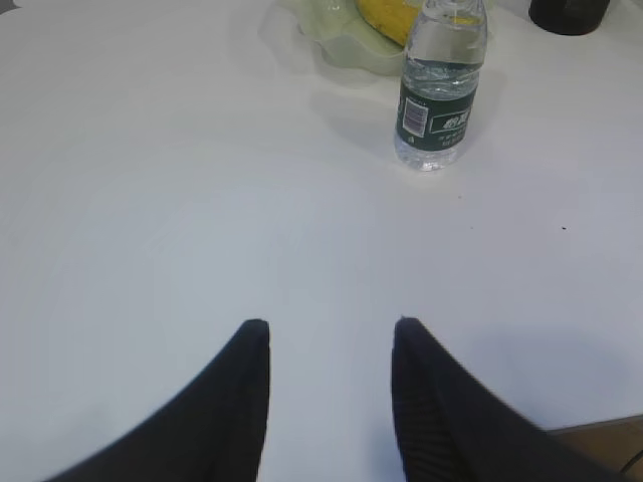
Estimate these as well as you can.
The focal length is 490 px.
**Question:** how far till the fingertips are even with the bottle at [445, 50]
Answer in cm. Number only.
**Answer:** 26.6

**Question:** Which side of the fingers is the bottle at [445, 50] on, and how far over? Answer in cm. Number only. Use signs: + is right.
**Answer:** 8.3

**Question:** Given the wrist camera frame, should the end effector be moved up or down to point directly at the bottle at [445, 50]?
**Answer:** up

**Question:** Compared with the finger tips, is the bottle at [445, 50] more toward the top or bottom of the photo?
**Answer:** top

